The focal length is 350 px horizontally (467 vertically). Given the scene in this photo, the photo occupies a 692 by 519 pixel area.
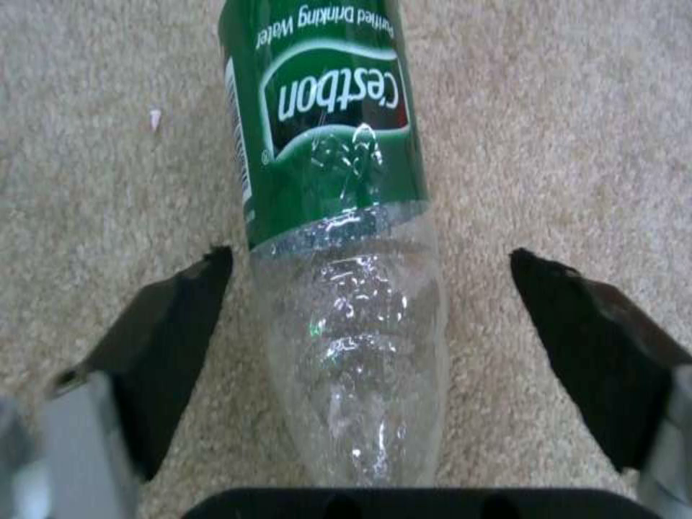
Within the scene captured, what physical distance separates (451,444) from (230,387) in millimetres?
83

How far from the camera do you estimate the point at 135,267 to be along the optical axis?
0.413 ft

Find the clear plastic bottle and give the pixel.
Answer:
[339,252]

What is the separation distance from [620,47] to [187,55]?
0.751ft

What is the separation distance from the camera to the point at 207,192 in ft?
0.454

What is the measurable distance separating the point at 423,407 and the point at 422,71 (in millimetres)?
111

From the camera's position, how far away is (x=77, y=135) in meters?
0.131

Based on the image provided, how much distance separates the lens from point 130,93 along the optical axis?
0.138m

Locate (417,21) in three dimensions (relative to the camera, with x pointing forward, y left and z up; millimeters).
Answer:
(163, -33, 84)

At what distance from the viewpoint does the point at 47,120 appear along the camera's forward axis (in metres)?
0.130

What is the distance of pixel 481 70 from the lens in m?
0.166

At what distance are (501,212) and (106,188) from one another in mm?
160

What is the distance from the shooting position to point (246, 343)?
0.127 metres

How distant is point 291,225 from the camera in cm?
8.9

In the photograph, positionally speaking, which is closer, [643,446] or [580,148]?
[643,446]

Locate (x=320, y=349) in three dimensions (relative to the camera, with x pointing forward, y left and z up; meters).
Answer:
(0.096, 0.007, -0.018)

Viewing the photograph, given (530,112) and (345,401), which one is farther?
(530,112)

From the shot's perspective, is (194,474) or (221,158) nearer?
(194,474)
